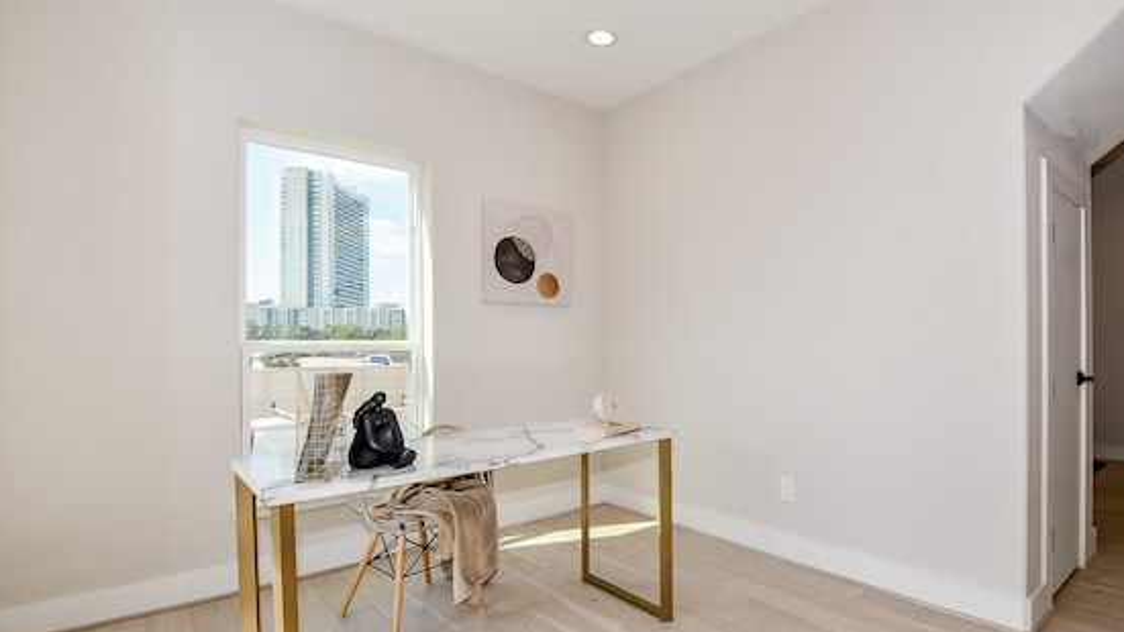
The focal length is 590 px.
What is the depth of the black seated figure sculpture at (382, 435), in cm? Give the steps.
Endpoints: (382, 391), (382, 467)
True span ≈ 22.4 cm
Span in pixels = 467 − 391 = 76 px
Distance = focal length × true span ÷ span in pixels = 590 × 22.4 ÷ 76 = 173.9 cm
